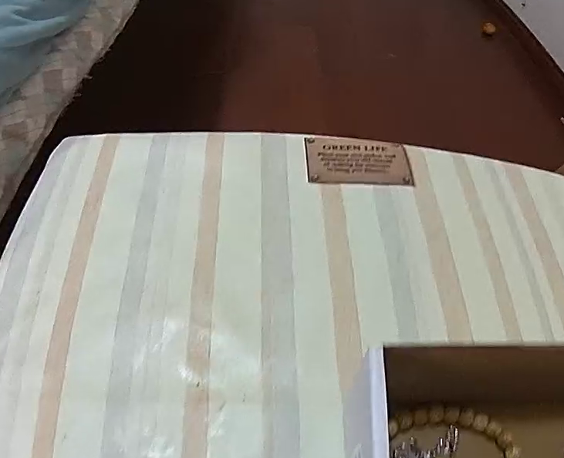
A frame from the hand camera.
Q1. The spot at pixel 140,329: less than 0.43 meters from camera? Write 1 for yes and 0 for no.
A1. 1

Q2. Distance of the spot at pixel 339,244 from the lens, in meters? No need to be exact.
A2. 0.29 meters

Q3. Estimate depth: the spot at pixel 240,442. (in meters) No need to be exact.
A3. 0.21 meters

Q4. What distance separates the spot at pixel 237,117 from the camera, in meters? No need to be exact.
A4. 1.10 meters

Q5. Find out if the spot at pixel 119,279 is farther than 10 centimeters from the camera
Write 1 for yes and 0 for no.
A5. 1

